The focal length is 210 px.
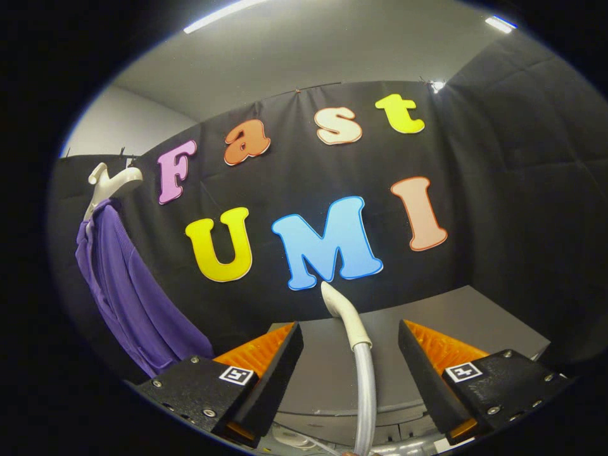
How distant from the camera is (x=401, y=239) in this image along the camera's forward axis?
657mm

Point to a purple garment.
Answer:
(133,297)

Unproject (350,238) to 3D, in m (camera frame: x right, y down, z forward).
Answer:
(0.151, 0.039, 0.666)

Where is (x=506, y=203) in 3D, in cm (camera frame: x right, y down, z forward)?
(68.1, -11.2, 45.4)

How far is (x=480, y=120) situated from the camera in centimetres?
45.7

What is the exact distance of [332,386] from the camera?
0.221 meters

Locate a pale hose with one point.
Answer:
[366,392]

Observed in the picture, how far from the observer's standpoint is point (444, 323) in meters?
0.279

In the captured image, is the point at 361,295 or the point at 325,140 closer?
the point at 361,295

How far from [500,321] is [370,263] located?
46.6 cm

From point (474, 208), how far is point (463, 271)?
29.1 cm

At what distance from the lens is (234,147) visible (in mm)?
784

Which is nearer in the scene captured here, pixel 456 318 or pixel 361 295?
pixel 456 318

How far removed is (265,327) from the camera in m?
0.697

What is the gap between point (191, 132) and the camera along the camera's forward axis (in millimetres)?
816

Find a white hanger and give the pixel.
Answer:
(107, 183)

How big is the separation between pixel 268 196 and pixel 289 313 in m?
0.489

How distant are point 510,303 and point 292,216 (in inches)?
36.12

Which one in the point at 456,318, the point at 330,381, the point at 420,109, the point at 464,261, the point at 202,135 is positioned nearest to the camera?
the point at 330,381

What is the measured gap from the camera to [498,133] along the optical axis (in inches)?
15.72
